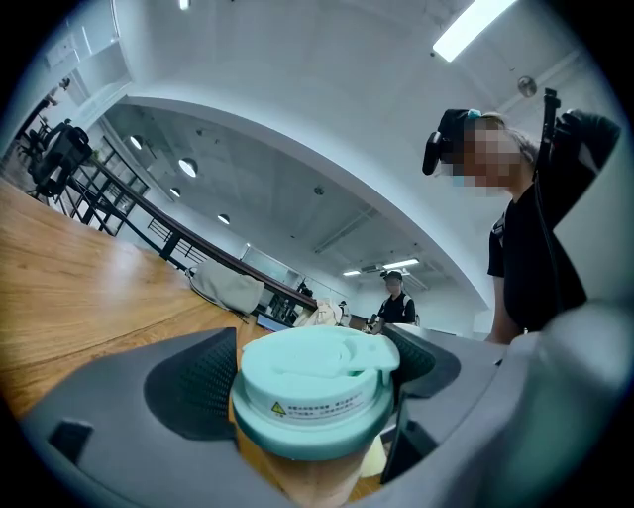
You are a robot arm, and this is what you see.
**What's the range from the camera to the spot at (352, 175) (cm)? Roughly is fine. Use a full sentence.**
In this image, the depth of the spot at (352, 175) is roughly 128 cm.

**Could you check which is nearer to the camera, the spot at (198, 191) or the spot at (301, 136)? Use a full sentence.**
In the comparison between the spot at (198, 191) and the spot at (301, 136), the closer to the camera is the spot at (301, 136).

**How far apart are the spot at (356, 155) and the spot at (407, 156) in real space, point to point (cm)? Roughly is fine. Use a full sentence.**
The direct distance between the spot at (356, 155) and the spot at (407, 156) works out to 105 cm.

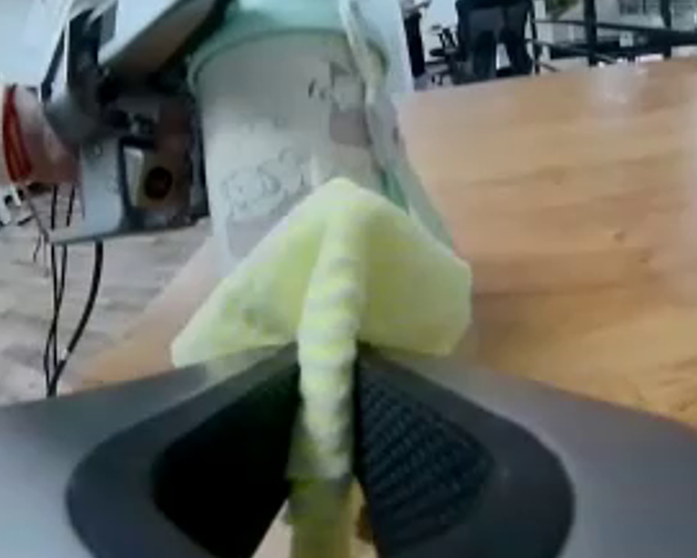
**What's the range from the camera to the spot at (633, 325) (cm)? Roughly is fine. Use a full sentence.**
In this image, the depth of the spot at (633, 325) is roughly 21 cm.

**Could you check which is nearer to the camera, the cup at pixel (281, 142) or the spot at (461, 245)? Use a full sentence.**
In the comparison between the cup at pixel (281, 142) and the spot at (461, 245), the closer to the camera is the cup at pixel (281, 142).

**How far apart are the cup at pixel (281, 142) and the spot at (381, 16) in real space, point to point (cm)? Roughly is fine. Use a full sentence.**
The direct distance between the cup at pixel (281, 142) and the spot at (381, 16) works out to 406 cm.

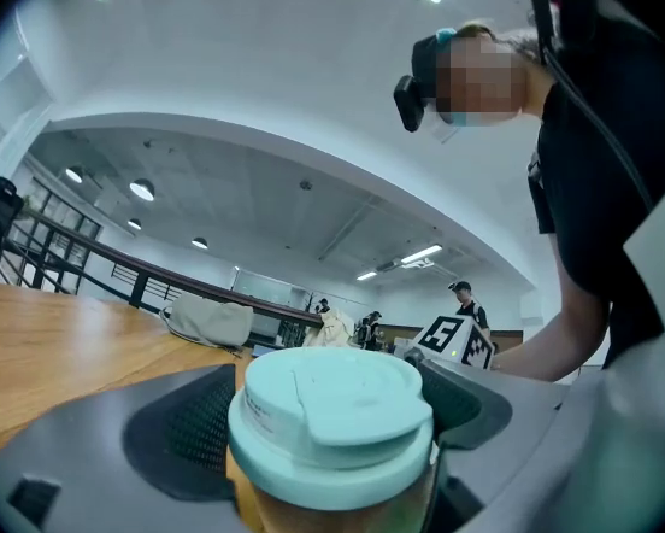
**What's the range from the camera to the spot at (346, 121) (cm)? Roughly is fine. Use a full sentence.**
In this image, the depth of the spot at (346, 121) is roughly 149 cm.

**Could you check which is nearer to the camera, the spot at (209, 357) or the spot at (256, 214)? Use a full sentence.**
In the comparison between the spot at (209, 357) and the spot at (256, 214), the closer to the camera is the spot at (209, 357).

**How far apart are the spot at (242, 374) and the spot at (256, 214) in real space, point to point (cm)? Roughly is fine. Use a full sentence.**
The direct distance between the spot at (242, 374) and the spot at (256, 214) works out to 463 cm.

